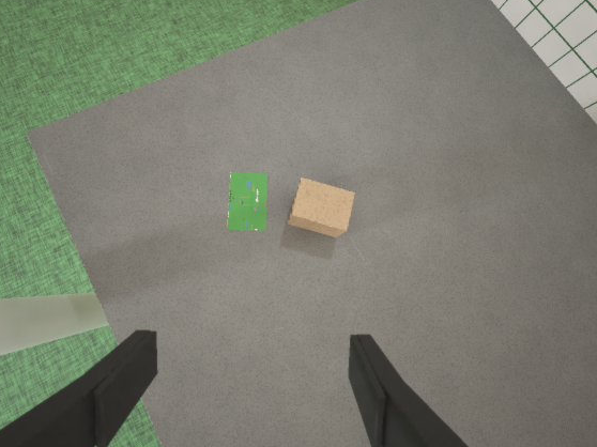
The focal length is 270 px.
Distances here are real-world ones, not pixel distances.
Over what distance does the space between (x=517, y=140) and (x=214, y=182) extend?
1.638 ft

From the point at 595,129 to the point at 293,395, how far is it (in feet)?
2.167

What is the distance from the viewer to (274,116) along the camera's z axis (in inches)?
16.61

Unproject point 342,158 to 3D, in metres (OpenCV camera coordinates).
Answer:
(0.066, -0.101, 0.421)

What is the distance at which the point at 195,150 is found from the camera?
395 millimetres

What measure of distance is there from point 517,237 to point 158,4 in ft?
6.156

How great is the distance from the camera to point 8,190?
43.96 inches

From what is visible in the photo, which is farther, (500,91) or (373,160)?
(500,91)

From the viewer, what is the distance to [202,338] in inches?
13.62

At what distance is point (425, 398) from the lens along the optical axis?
1.200 ft

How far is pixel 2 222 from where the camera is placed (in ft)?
3.574

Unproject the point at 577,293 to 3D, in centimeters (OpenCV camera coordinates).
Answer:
(40.9, 10.2, 42.3)

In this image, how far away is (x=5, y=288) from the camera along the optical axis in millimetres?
1045

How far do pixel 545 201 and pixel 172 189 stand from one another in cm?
57.4

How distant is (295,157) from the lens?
1.351 feet

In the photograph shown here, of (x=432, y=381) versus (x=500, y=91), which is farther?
(x=500, y=91)
